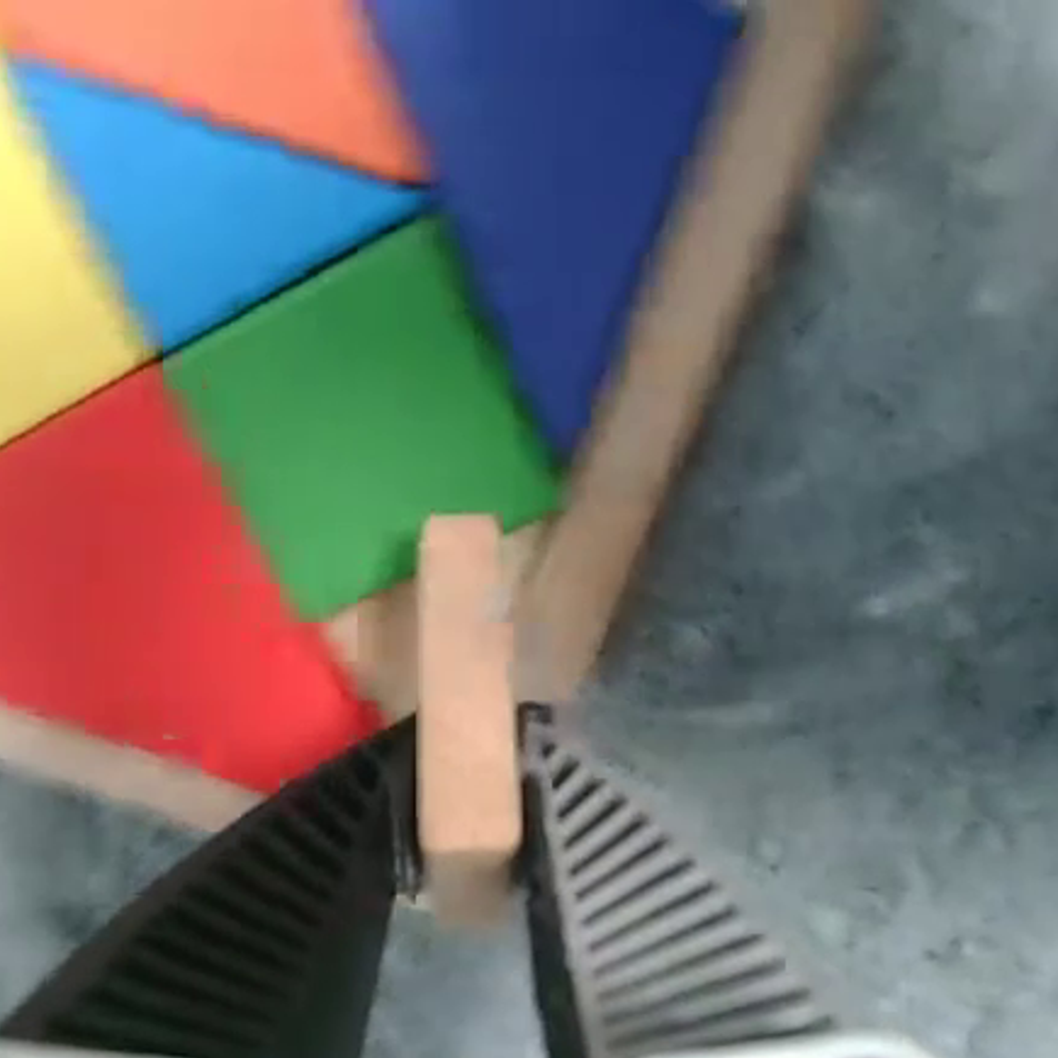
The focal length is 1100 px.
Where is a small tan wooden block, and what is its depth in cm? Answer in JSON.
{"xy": [470, 801], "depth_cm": 11.0}
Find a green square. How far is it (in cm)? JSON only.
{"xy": [353, 407], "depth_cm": 12.6}
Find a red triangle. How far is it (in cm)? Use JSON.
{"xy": [81, 577], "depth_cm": 14.0}
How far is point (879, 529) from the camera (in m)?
0.129
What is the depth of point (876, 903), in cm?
14.5
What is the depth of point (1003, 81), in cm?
11.2
